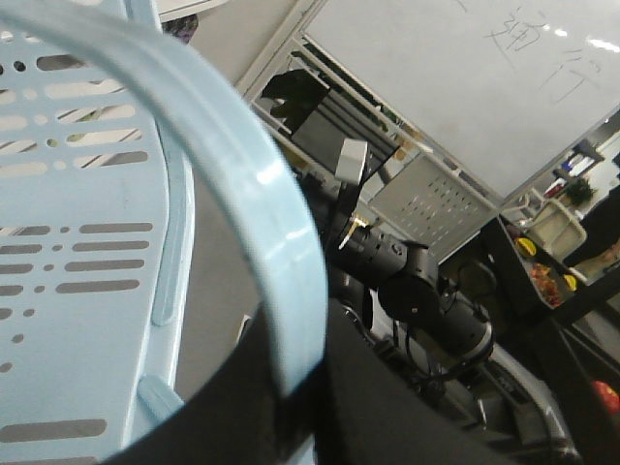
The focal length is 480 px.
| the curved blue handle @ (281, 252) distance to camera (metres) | 0.079 |
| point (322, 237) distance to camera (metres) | 0.458 |
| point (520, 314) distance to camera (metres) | 1.751 |
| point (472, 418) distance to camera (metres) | 0.513 |
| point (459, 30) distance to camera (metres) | 1.817 |
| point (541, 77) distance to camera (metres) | 1.862 |
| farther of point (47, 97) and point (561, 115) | point (561, 115) |
